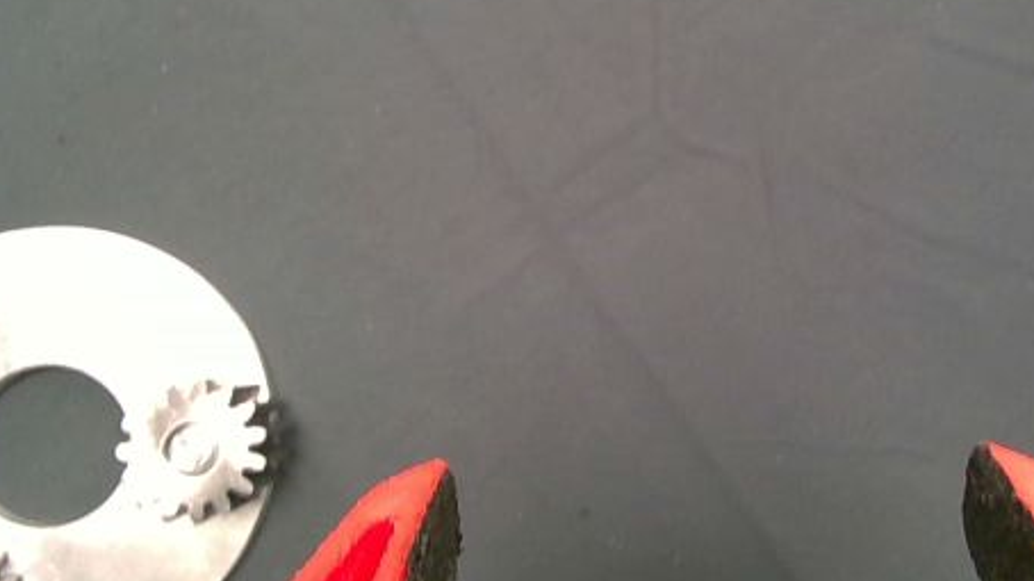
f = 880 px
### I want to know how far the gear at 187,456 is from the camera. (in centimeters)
It's about 25.3 cm away.

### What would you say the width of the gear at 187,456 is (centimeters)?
roughly 4.1 cm

